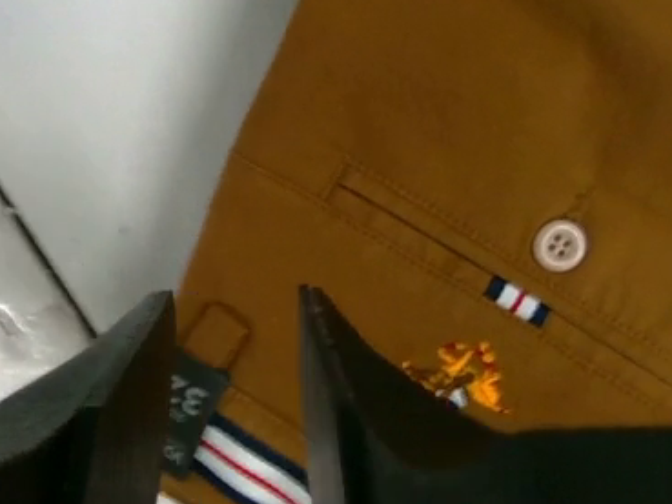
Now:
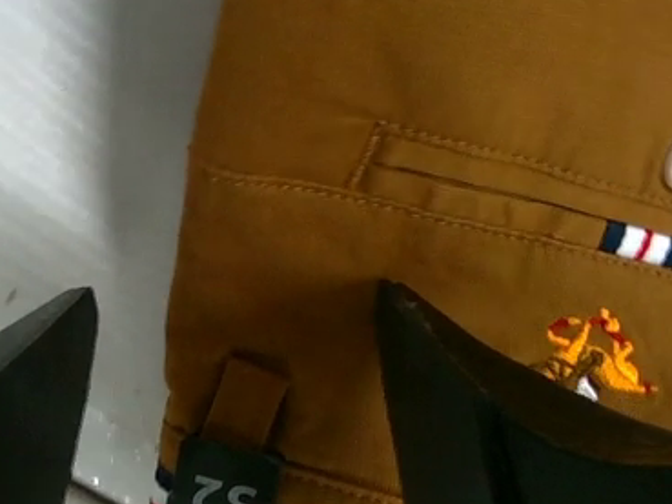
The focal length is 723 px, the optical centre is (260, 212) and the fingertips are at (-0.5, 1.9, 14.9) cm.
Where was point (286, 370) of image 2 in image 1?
[248, 321]
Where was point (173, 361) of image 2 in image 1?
[183, 291]
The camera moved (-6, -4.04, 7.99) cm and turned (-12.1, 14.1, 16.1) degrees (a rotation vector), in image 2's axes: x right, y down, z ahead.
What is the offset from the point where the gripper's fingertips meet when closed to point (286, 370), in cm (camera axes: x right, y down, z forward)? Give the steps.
Match in image 1: (248, 321)
Lens distortion: small
With the camera's turn undone = (248, 321) rotated by (12.1, -14.1, -16.1) degrees = (79, 194)
Disparity in x = 79 - 286 = -207 px
Pixels from centre = 79 - 260 = -181 px
Depth = (focal length × move right - pixels from centre × move ahead) / disparity = (723 × (-6) - (-181) × 7.99) / (-207) = (-4338 - (-1446.19)) / (-207) = -2891.81 / (-207) = 14.0 cm
Right of the camera = (x - centre x) × depth / focal length = (286 - 260) × 14.0 / 723 = 0.5 cm
Down from the camera = (y - centre y) × depth / focal length = (370 - 212) × 14.0 / 723 = 3.1 cm
From the fingertips = (right, down, depth) - fingertips = (0.5, 3.1, 14.0) - (-0.5, 1.9, 14.9) = (1.0, 1.2, -0.9) cm
Between the fingers? yes
